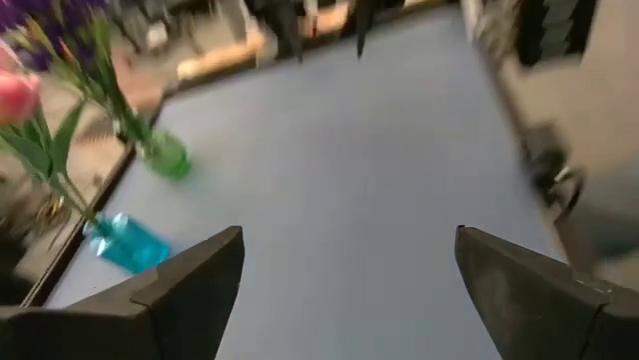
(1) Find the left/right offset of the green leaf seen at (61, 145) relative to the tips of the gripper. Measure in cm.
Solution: left by 27.5cm
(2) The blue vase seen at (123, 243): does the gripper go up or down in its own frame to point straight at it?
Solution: down
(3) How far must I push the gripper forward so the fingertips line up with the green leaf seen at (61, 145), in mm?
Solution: 219mm
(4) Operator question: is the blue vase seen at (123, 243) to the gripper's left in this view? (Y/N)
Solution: Y
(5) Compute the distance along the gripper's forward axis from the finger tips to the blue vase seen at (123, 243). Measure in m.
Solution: 0.270m
